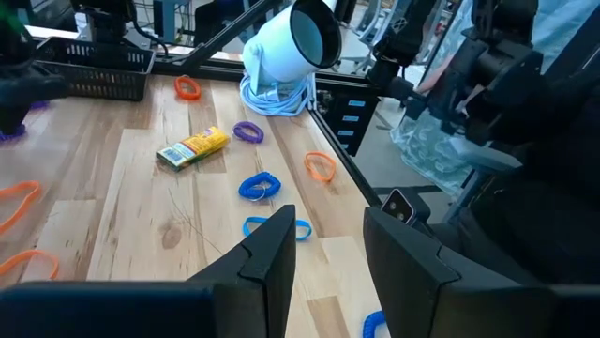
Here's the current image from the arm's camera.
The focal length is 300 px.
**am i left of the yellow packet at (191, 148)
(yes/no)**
No

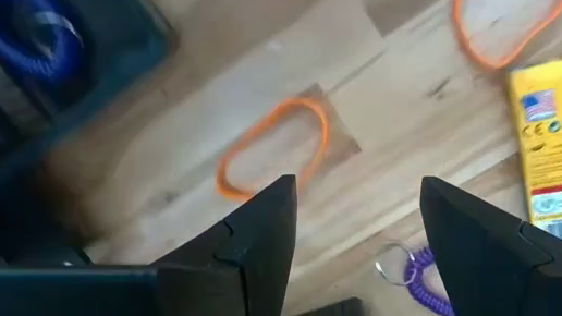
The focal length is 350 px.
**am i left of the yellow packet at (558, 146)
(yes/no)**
Yes

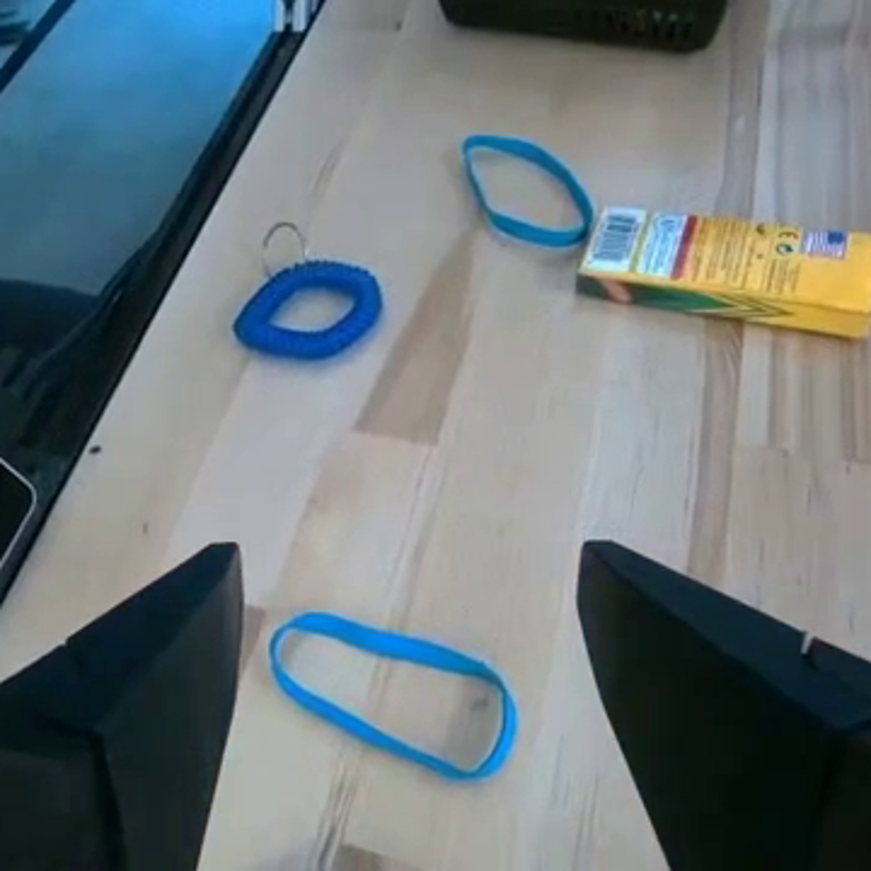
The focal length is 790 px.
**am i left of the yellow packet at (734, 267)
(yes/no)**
Yes

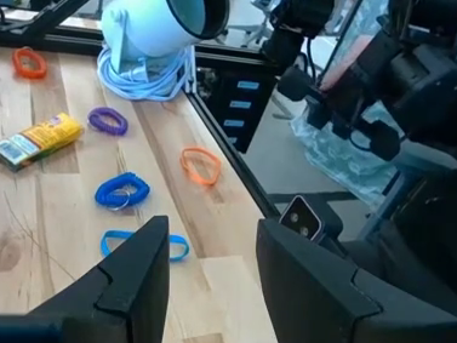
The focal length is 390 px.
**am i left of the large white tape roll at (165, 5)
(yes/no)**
No

